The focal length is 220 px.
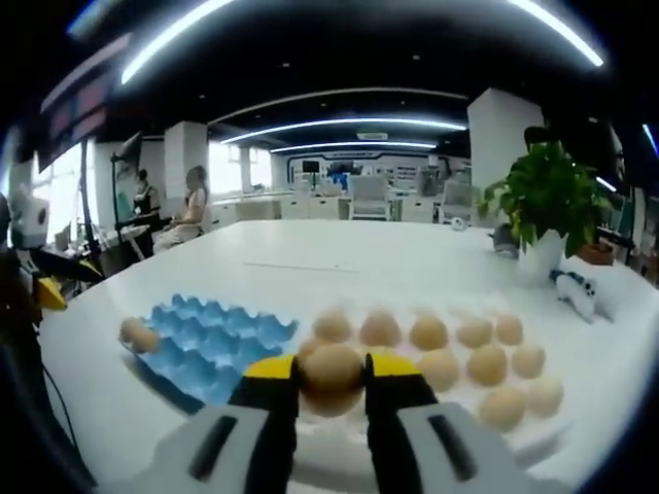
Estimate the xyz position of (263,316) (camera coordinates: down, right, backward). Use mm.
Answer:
(76, -85, -249)

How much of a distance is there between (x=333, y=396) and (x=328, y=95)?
4.302m

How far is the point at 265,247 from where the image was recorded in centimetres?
64.4

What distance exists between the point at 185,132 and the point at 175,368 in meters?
4.635

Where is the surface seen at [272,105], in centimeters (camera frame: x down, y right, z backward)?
(-295.3, -118.1, -340.8)

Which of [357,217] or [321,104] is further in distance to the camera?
[321,104]

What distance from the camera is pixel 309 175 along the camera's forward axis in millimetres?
5557

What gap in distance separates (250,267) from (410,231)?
60.3cm

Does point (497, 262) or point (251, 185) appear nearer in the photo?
point (497, 262)

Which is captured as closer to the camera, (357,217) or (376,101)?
(357,217)

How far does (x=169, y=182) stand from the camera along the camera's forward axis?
327.9 centimetres

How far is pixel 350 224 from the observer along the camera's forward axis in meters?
0.918

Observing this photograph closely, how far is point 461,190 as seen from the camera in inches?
86.18

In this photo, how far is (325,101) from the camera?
3.430 meters

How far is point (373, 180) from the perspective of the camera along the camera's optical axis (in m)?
2.340

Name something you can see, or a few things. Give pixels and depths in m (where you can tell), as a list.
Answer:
- white tray (535,437)
- egg tray (210,340): 0.205 m

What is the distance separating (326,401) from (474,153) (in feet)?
12.865

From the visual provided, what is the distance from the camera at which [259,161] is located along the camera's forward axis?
228.48 inches
